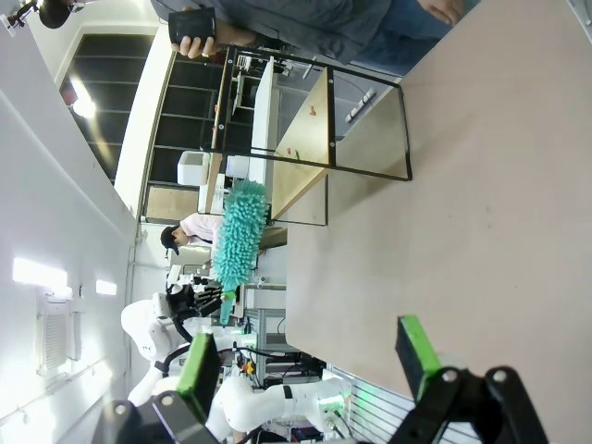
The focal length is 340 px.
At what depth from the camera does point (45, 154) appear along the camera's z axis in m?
2.27

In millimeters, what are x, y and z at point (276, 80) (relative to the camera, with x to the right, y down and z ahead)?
(-145, -1069, 2231)

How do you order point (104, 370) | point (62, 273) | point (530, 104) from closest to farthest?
point (530, 104) < point (62, 273) < point (104, 370)

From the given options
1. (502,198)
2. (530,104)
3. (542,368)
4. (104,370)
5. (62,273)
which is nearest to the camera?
(542,368)

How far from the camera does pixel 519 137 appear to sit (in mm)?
338

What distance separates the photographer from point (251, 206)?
2.557 feet

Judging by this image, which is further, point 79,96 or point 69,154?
point 79,96

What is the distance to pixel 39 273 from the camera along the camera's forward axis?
226.7cm

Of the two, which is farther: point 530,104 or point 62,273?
point 62,273

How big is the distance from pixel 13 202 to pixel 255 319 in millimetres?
2118

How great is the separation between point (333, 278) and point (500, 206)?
1.791 ft

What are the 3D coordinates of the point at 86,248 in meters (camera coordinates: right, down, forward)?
(-2.457, 0.227, 3.371)

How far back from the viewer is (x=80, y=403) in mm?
2799

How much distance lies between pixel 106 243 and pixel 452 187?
465.2cm

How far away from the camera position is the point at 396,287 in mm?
587

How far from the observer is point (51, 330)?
94.69 inches

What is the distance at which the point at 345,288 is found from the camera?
0.79 metres

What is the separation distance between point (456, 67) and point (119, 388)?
5.64m

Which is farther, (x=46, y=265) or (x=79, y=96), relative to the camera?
(x=79, y=96)

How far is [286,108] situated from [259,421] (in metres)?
2.05

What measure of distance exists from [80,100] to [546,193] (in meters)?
6.73

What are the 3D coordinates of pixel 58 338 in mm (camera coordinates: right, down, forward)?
(-2319, 1065, 2548)

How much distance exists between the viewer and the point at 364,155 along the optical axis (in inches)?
29.38
